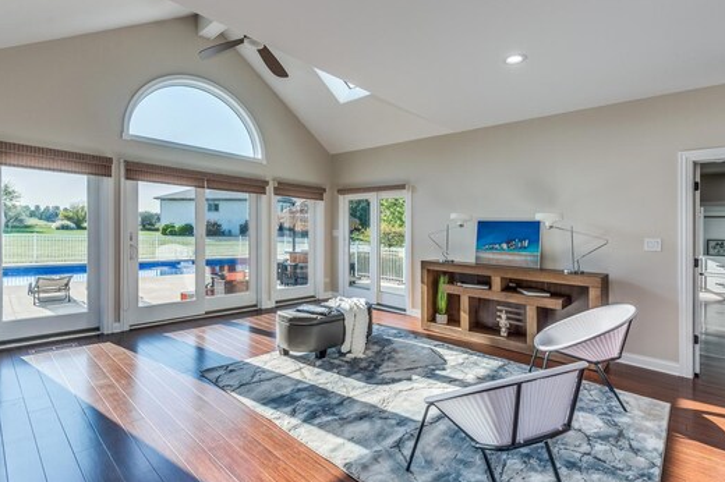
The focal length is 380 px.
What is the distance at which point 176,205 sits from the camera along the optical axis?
17.4 ft

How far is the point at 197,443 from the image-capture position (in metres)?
2.44

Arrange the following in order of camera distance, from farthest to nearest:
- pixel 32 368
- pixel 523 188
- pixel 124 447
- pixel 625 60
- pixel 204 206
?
pixel 204 206 → pixel 523 188 → pixel 32 368 → pixel 625 60 → pixel 124 447

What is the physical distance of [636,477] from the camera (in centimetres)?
206

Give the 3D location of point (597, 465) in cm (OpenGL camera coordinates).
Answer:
(131, -125, -216)

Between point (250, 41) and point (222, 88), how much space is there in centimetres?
240

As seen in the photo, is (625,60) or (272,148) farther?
(272,148)

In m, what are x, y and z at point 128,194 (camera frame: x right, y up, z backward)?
(-2.91, 0.59, -4.84)

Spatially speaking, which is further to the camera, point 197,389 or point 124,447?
point 197,389

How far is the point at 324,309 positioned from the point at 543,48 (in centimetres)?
298

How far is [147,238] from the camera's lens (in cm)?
509

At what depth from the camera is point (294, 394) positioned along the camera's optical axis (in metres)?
3.10

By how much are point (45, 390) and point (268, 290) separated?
3286 millimetres

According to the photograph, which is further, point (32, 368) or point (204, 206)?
point (204, 206)

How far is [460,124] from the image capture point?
4.86 meters

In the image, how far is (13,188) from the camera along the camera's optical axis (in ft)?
13.8

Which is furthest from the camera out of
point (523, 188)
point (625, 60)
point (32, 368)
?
point (523, 188)

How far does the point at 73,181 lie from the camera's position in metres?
4.58

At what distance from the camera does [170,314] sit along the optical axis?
5.32 meters

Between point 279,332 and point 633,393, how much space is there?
3.16 meters

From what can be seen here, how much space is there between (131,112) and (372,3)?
3.95 m

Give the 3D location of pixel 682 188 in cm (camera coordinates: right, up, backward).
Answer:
(299, 49, -349)

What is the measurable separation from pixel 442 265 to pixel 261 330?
244 centimetres
